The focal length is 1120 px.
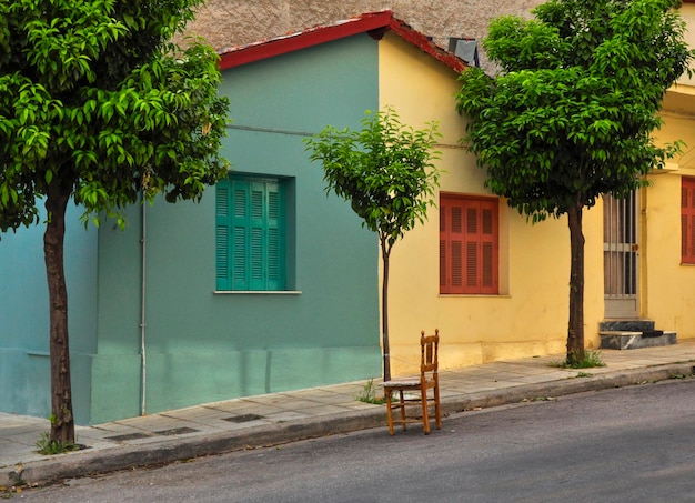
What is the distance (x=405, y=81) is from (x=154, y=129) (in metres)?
5.46

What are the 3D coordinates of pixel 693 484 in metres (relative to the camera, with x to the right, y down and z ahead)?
(2.45, 1.65, 7.91)

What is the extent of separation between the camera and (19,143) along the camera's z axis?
30.1 feet

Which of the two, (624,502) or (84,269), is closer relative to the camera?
(624,502)

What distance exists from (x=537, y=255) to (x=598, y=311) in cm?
149

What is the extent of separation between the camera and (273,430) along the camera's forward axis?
1086 cm

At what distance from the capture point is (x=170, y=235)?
41.0 ft

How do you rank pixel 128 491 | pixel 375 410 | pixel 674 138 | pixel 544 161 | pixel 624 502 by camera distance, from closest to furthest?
pixel 624 502, pixel 128 491, pixel 375 410, pixel 544 161, pixel 674 138

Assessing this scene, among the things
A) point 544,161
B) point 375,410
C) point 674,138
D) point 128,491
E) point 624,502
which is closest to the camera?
point 624,502

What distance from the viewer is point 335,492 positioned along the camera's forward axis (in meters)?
8.14

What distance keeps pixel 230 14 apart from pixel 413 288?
5782mm

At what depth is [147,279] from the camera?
1227cm

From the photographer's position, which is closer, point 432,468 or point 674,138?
point 432,468

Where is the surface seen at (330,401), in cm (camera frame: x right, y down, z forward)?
(-19, 165, 1232)

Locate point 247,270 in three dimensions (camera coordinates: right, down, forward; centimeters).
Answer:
(-119, 22, 1326)

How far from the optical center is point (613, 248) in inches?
685

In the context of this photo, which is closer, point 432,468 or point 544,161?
point 432,468

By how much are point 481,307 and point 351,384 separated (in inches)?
97.6

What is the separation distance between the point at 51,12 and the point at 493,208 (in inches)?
308

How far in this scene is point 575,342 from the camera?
46.8 ft

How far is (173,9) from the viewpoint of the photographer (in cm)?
1007

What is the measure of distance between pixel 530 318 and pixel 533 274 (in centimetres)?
62

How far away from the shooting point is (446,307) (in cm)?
1472
